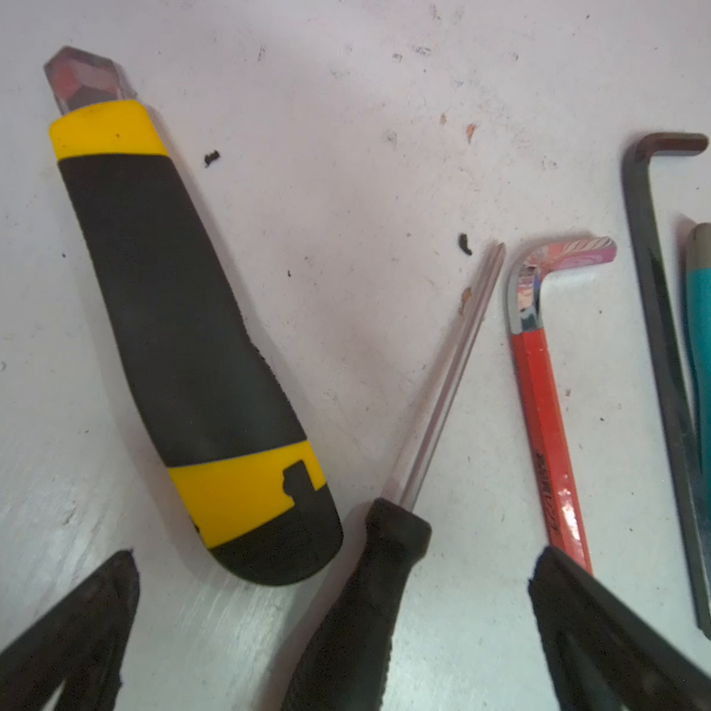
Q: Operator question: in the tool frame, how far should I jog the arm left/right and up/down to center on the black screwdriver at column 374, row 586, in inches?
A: Right by 0.5 inches and down by 0.9 inches
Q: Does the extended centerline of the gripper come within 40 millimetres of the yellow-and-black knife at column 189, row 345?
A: No
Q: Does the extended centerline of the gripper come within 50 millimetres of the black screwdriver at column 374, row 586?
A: Yes
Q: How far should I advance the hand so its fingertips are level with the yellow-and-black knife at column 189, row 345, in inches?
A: 1.5 inches
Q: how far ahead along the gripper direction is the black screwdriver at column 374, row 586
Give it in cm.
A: 1.4 centimetres
